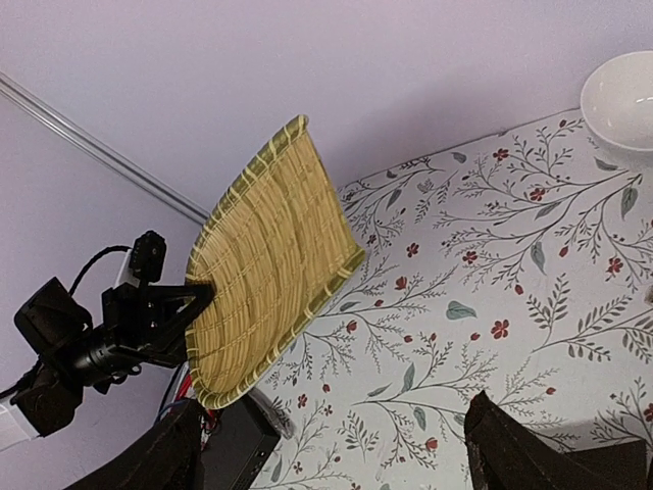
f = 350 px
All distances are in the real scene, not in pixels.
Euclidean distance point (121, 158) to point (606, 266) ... 0.825 metres
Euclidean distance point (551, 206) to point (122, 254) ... 0.749 metres
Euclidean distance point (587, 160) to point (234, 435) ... 0.503 metres
